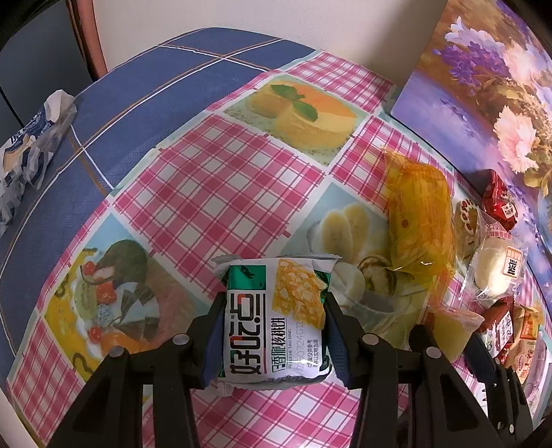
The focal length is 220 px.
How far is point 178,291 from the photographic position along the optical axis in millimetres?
123

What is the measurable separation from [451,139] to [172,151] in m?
0.30

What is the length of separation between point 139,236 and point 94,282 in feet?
0.17

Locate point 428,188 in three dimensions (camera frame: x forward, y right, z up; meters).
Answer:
(0.123, 0.102, 0.026)

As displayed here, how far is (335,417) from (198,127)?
0.823 ft

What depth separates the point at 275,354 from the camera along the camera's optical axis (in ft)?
0.28

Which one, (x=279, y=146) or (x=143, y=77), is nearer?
(x=279, y=146)

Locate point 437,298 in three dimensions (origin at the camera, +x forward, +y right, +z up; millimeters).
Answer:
(136, 130, -57)

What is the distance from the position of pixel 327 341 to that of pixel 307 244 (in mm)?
66

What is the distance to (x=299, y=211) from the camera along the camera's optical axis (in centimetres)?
15.4

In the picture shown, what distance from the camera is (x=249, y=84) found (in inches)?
8.61

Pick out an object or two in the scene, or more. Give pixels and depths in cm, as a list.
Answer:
- jelly cup [453, 330]: 9.5 cm

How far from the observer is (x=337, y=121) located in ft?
0.66

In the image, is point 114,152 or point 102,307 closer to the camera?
point 102,307

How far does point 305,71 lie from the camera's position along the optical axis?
24.6 cm

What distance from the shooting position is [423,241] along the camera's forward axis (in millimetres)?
113

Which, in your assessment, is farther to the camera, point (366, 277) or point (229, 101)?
point (229, 101)

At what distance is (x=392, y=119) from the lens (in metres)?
0.22
